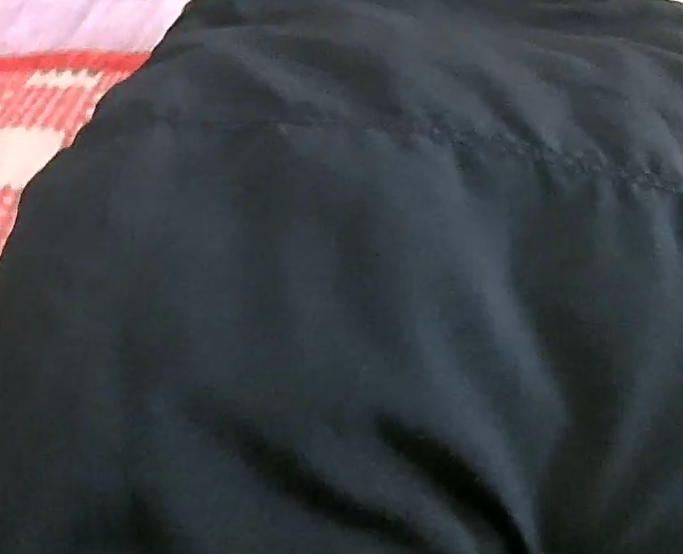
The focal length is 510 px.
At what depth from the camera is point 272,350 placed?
115 millimetres

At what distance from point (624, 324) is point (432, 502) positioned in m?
0.07

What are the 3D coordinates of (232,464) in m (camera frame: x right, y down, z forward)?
(-0.022, 0.039, 0.105)

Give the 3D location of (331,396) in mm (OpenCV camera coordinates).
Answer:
(-2, 25, 112)

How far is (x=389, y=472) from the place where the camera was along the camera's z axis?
0.356 ft

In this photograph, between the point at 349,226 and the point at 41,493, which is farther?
the point at 349,226

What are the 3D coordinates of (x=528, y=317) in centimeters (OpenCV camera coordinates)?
(4.8, 0.9, 13.3)

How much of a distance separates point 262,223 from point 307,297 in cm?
2.3

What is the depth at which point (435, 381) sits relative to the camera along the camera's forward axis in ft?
0.39

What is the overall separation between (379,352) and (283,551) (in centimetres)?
4.8

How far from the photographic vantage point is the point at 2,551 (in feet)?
0.28

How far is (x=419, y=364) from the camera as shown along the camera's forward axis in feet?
0.39

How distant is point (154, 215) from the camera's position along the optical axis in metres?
0.13

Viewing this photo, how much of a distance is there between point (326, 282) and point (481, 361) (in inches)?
1.61

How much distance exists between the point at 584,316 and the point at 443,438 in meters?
0.05

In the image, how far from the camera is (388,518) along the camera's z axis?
0.342ft

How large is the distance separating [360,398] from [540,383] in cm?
4.7

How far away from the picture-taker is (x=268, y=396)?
0.361 ft

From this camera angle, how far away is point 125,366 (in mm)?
108

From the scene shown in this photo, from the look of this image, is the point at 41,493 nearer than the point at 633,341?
Yes
